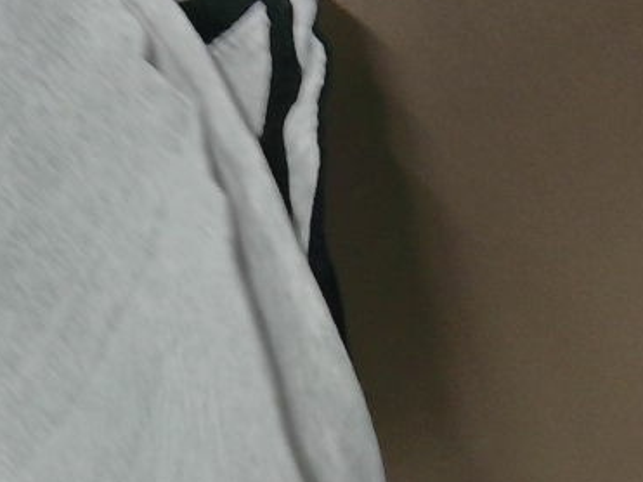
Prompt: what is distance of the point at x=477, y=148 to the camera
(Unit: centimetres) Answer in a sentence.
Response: The point at x=477, y=148 sits 25.8 centimetres from the camera.

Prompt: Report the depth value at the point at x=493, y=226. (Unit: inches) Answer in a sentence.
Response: The range from the camera to the point at x=493, y=226 is 10.2 inches.

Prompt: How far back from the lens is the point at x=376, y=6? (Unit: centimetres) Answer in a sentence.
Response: The point at x=376, y=6 lies at roughly 25.9 centimetres from the camera.

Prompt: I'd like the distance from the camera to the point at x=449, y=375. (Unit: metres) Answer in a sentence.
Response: From where the picture was taken, the point at x=449, y=375 is about 0.269 metres away.

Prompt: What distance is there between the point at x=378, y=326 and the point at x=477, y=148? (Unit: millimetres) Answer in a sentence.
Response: A string stretched from the point at x=378, y=326 to the point at x=477, y=148 would measure 67 millimetres.

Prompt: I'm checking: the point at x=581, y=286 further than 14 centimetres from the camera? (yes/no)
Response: yes

